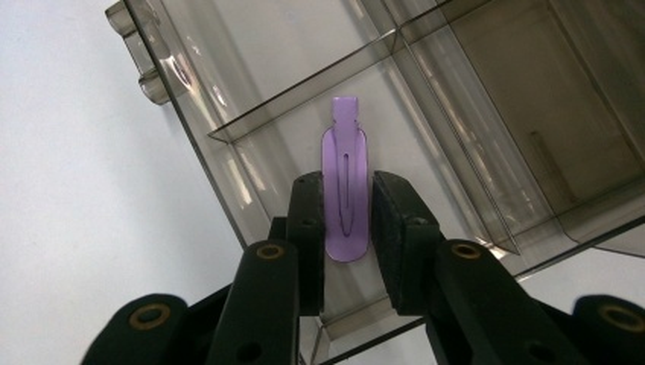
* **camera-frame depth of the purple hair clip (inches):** 3.6
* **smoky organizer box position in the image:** column 228, row 137
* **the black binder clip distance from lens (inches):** not in the image
